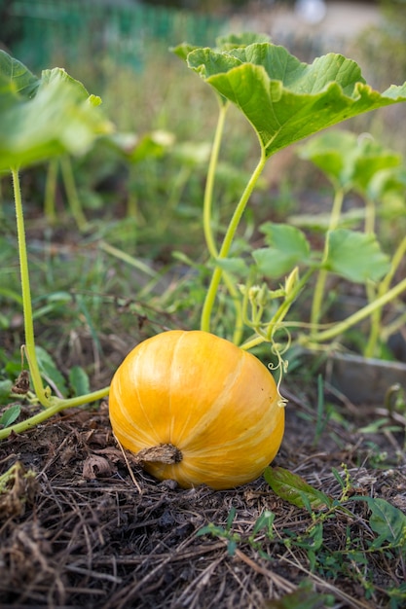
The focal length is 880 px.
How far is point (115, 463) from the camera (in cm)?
102.5
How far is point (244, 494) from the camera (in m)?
1.024
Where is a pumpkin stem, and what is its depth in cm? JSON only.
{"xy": [161, 454], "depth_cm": 98.4}
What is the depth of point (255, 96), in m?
0.997
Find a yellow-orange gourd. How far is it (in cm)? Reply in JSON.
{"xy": [197, 410], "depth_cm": 97.6}
